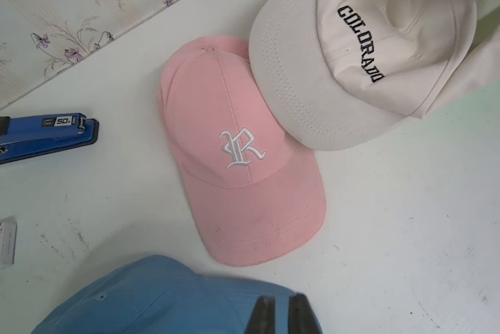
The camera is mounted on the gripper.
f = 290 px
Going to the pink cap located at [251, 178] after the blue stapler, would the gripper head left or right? Right
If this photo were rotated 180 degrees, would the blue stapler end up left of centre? No
